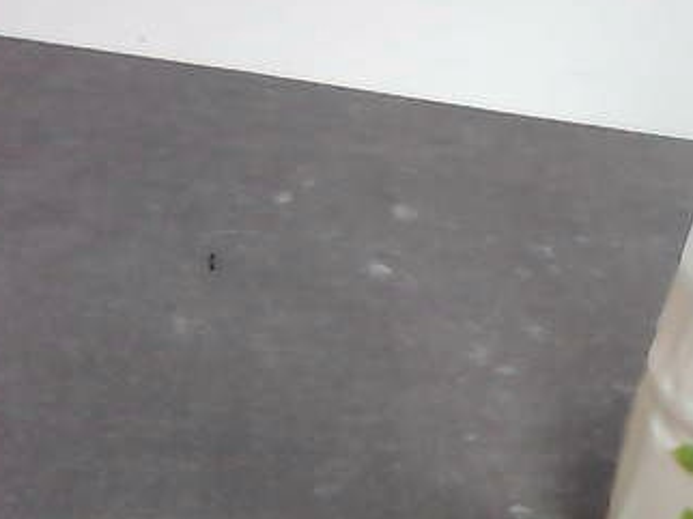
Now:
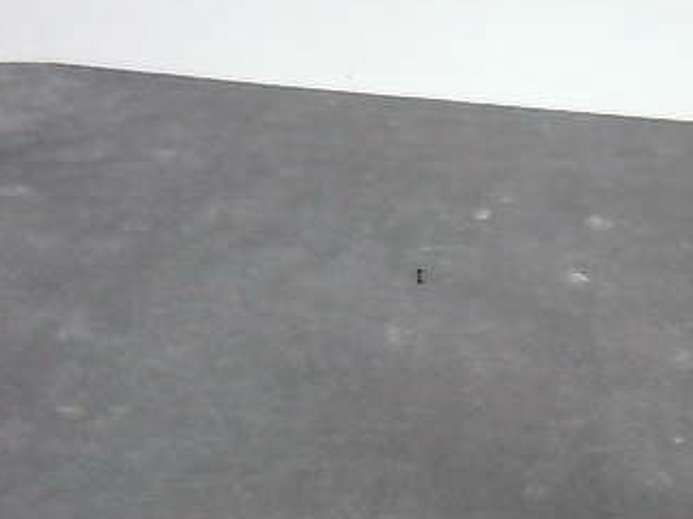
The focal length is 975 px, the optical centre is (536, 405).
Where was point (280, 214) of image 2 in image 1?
[60, 188]
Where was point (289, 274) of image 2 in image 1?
[67, 256]
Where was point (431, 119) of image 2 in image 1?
[232, 92]
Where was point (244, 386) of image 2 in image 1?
[11, 378]
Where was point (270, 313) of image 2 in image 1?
[44, 298]
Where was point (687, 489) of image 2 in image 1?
[476, 487]
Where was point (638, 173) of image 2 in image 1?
[445, 163]
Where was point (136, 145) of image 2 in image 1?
out of view
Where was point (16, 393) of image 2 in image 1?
out of view
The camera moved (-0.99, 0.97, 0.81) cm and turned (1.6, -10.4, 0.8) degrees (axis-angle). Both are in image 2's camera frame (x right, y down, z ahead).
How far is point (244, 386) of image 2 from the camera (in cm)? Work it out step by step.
Match in image 1: (11, 378)
Lens distortion: small
With the camera's turn undone = (11, 378) rotated by (-1.6, 10.4, -0.8) degrees = (221, 412)
Disparity in y = 412 - 386 = 26 px
Pixels from centre = 412 - 405 = 7 px
Depth = (focal length · move down - pixels from centre · move ahead) / disparity = (975 · 0.97 - 7 · 0.81) / 26 = (945.75 - 5.67) / 26 = 940.08 / 26 = 36.2 cm
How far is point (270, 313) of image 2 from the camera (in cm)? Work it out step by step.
Match in image 1: (44, 298)
Lens distortion: small
With the camera's turn undone = (44, 298) rotated by (-1.6, 10.4, -0.8) degrees = (249, 337)
Disparity in y = 337 - 313 = 24 px
Pixels from centre = 337 - 405 = -68 px
Depth = (focal length · move down - pixels from centre · move ahead) / disparity = (975 · 0.97 - (-68) · 0.81) / 24 = (945.75 - (-55.08)) / 24 = 1000.83 / 24 = 41.7 cm
